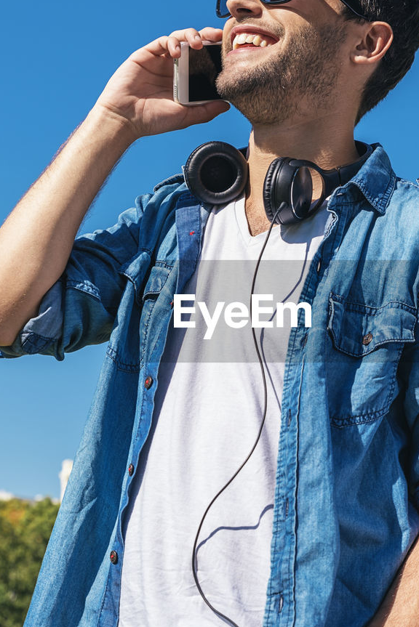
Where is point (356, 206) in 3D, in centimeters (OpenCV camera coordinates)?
(52, -38, 315)

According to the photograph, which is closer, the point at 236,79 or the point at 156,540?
the point at 156,540

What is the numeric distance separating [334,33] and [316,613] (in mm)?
2284

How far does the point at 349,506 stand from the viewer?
2.62 metres

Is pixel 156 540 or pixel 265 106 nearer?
pixel 156 540

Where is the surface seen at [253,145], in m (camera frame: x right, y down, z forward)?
(0.18, -0.68, 3.60)

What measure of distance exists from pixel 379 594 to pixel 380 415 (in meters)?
0.53

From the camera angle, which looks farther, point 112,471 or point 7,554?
point 7,554

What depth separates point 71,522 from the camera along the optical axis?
9.48 feet

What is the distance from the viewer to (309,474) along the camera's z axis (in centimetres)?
257

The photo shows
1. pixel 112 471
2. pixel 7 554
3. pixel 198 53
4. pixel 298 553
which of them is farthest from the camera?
pixel 7 554

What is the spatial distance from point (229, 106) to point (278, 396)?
138 centimetres

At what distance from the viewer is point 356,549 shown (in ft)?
8.57

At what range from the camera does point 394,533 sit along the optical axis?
2.67 meters

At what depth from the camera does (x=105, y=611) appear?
274 centimetres

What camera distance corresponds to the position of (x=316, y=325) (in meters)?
2.80

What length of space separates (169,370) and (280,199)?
72 cm

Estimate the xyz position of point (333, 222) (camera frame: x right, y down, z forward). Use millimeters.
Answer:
(431, -316, 3067)

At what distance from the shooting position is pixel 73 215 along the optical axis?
3.11 m

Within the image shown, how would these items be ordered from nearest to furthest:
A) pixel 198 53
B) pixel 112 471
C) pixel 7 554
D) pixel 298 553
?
pixel 298 553, pixel 112 471, pixel 198 53, pixel 7 554

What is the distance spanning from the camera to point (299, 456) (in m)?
2.60

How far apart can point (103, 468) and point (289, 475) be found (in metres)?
0.70

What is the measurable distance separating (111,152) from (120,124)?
0.14 m
